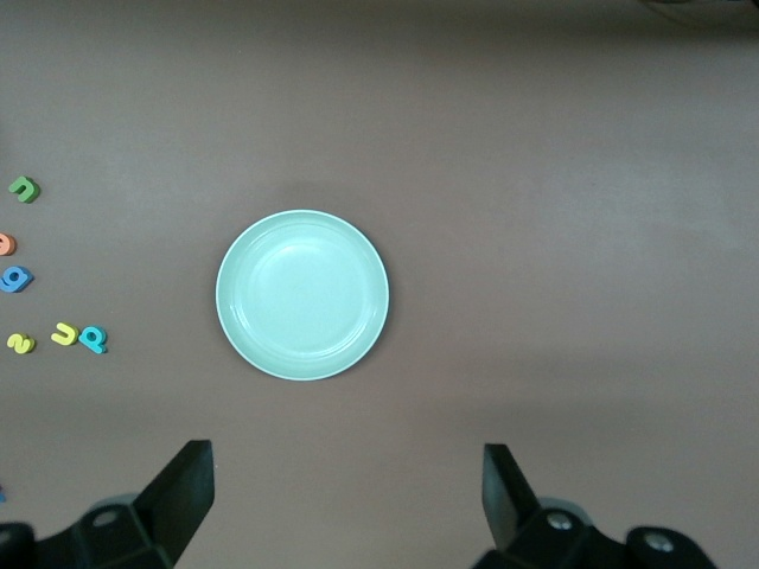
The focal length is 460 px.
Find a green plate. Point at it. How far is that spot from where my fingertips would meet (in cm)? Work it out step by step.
Where the fingertips would meet: pixel (352, 453), depth ≈ 16.4 cm
Green plate: pixel (301, 283), depth ≈ 54.9 cm
Forward = object depth - fingertip depth = 54.9 - 16.4 = 38.5 cm
Right of the fingertips ≈ -8.6 cm
Down from the fingertips ≈ -6.3 cm
Straight-line distance = sqrt(forward^2 + right^2 + down^2) = sqrt(38.5^2 + (-8.6)^2 + (-6.3)^2) = 39.9 cm
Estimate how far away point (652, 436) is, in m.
0.585
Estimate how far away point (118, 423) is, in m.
0.560
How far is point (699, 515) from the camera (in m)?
0.593
